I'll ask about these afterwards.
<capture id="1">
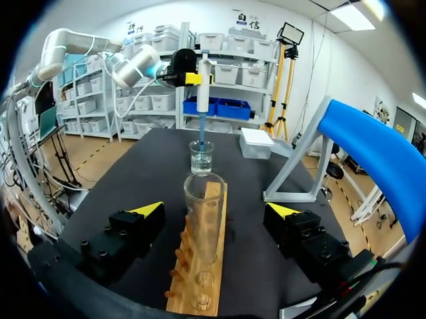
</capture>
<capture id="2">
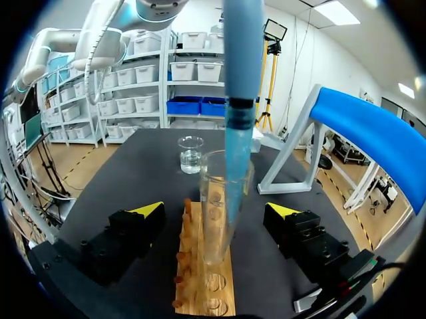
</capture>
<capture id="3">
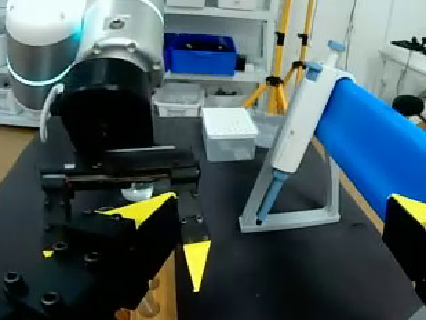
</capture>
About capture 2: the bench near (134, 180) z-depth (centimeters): 31.9
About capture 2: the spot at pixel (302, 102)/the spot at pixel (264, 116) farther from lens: spot at pixel (302, 102)
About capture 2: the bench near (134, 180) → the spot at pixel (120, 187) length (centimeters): 4.2
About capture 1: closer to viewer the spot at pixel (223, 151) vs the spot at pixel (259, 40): spot at pixel (223, 151)
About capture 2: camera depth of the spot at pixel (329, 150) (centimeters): 214.0
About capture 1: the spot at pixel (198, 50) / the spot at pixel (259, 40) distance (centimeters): 75.5
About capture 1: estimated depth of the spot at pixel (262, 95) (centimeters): 200.7
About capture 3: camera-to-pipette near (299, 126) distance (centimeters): 27.7
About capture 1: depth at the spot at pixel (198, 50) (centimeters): 130.8
